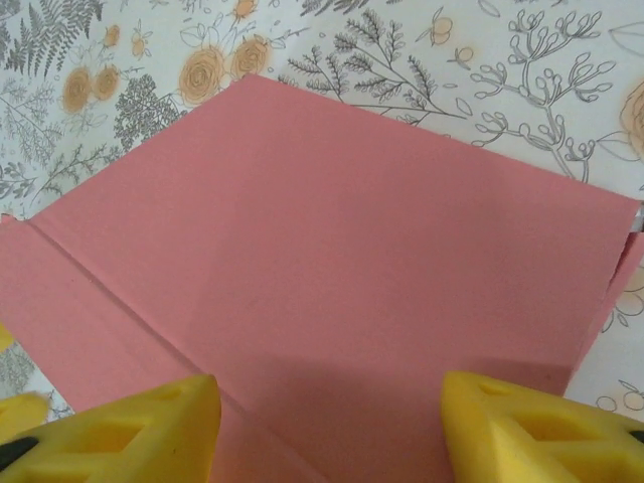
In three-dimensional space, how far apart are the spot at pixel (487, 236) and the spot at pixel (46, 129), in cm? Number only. 39.1
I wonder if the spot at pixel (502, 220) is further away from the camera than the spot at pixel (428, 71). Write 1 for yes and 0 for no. 0
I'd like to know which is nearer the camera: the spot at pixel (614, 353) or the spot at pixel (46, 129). spot at pixel (614, 353)
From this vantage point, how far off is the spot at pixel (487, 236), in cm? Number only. 13.6
